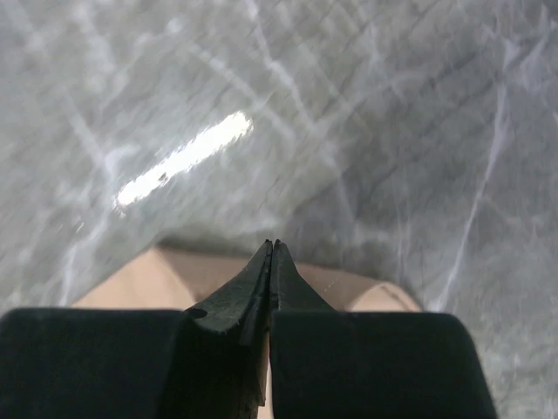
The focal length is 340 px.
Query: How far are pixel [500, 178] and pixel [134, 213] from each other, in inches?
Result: 6.6 inches
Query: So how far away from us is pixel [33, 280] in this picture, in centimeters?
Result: 20.0 centimeters
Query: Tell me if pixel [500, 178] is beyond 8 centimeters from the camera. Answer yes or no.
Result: yes
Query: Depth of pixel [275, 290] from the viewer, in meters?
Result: 0.092 meters
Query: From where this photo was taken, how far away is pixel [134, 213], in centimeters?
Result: 17.1 centimeters
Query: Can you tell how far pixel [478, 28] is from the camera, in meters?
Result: 0.120 meters
